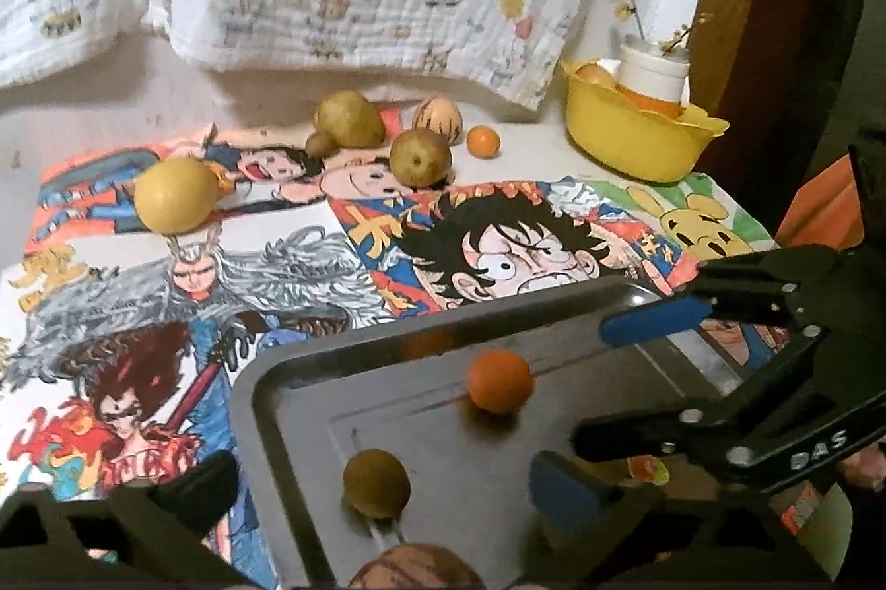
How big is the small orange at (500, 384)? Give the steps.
Physical span: about 3.3 cm
Edge pixels: (500, 349), (500, 414)
Span in the image = 414 - 349 = 65 px
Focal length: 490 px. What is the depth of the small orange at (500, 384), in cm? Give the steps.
Depth = focal length * physical span / span in the image = 490 * 3.3 / 65 = 24.9 cm
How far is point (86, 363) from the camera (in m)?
0.225
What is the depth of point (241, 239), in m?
0.328
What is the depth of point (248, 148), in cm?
43.2
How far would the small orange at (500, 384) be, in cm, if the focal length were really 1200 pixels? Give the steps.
Depth = focal length * physical span / span in the image = 1200 * 3.3 / 65 = 60.9 cm
